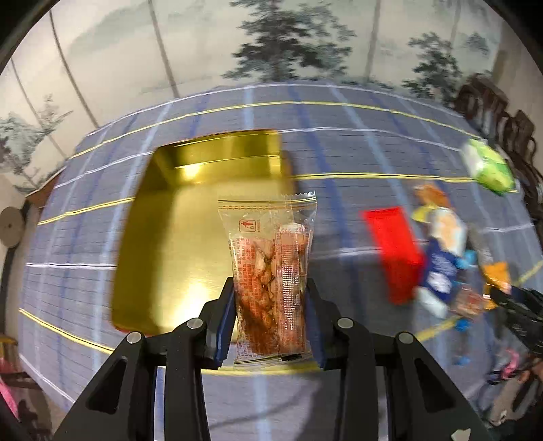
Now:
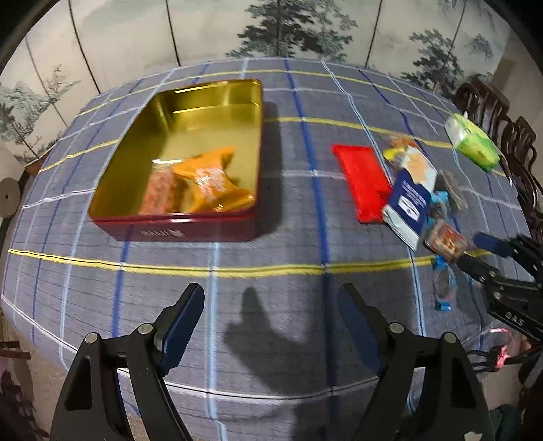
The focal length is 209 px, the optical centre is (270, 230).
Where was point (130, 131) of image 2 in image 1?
[133, 205]
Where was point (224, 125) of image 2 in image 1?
[240, 188]
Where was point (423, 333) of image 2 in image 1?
hidden
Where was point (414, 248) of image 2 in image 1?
[441, 317]
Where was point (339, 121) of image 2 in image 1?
[364, 171]
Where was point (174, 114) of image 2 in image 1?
[180, 168]
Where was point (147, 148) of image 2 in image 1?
[155, 216]
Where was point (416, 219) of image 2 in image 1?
[444, 290]
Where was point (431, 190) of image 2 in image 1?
[458, 254]
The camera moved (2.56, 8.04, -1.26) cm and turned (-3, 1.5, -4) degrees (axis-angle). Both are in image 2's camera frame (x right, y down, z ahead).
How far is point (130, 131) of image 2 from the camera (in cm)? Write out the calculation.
Match in image 1: (133, 205)
Lens distortion: too large to triangulate
Depth ~ 20.5 cm
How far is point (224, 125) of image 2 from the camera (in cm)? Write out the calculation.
Match in image 1: (240, 188)
Lens distortion: too large to triangulate
Depth ~ 26.8 cm
